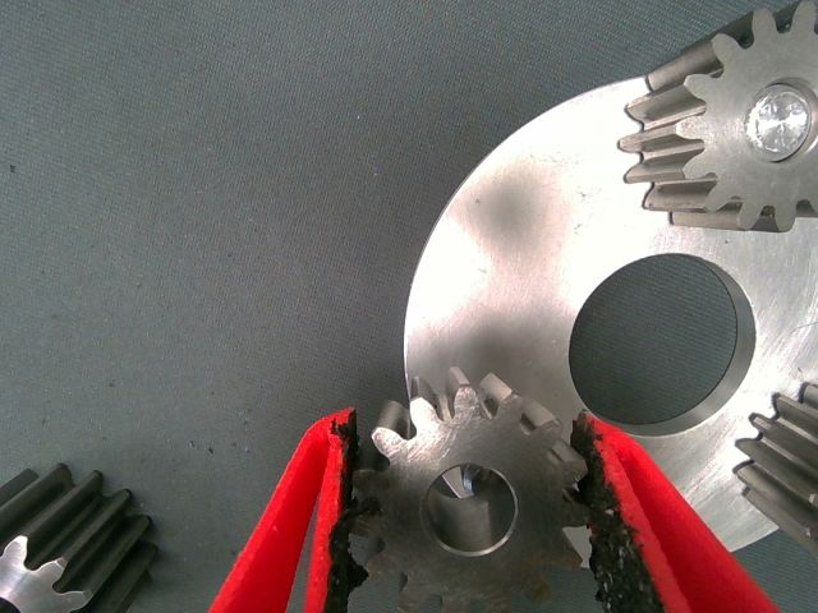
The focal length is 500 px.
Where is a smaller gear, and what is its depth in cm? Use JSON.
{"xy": [780, 475], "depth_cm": 12.8}
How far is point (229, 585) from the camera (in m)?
0.059
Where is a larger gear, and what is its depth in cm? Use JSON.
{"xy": [476, 485], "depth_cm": 9.3}
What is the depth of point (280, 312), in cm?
13.2
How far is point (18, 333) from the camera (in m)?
0.131
